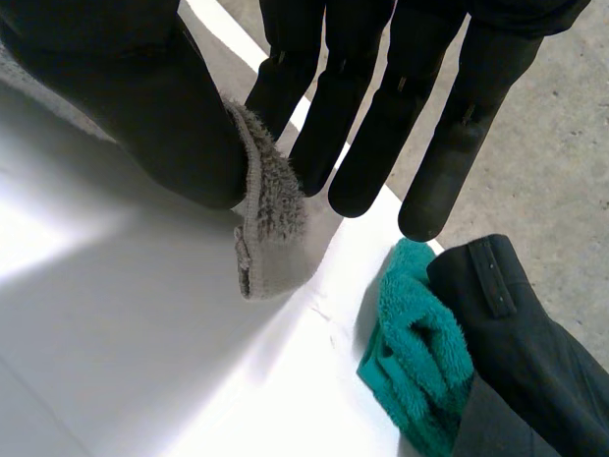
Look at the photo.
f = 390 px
Prompt: depth from camera for the teal cloth at pixel (x=417, y=350)
Reply in plain English.
Response: The range from the camera to the teal cloth at pixel (x=417, y=350) is 22.5 cm.

Prompt: does the spot at (x=382, y=378) sit closer to the lens than the spot at (x=25, y=308) does
(yes/no)
Response: no

Prompt: Would the spot at (x=453, y=63) be more than 99 cm from the camera in this shot? (yes/no)
Response: no

Prompt: Judge whether the spot at (x=60, y=117) lies more than 8 cm away from the camera. (yes/no)
Response: yes

